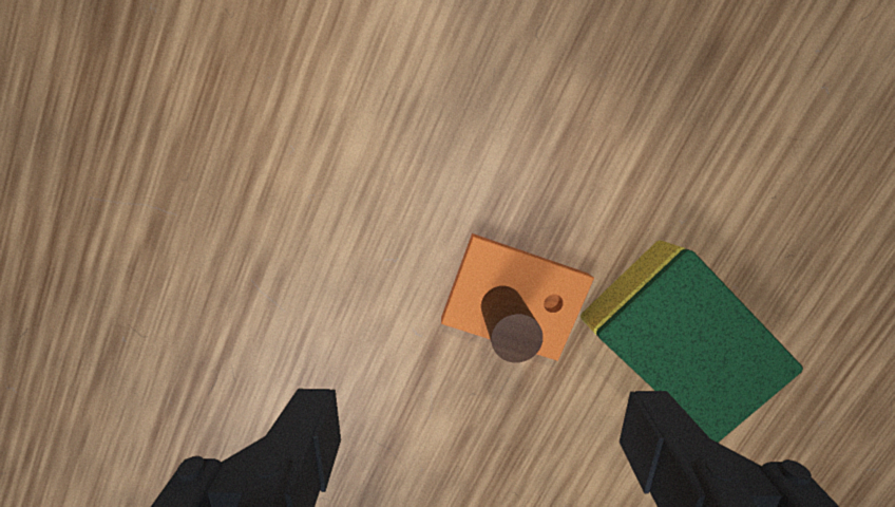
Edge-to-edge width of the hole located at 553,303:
1 cm
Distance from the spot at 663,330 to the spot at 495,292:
9 cm
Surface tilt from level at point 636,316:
0 deg
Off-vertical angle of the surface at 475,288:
90 deg
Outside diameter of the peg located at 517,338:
2 cm
